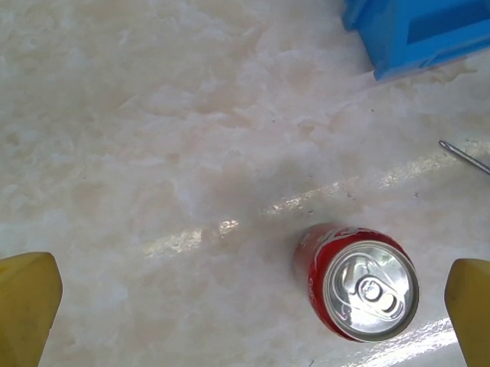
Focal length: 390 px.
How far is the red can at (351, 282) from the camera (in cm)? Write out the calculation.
Real size ≈ 6.1 cm
Opposite edges: (312, 303), (405, 254)
Apparent size = √((405 − 312)² + (303 − 254)²) = 105 px
Distance from the camera = focal length × real size / apparent size = 390 × 6.1 / 105 = 22.7 cm
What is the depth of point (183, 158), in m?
0.35
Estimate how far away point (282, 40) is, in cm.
37.0
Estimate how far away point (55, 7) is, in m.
0.38
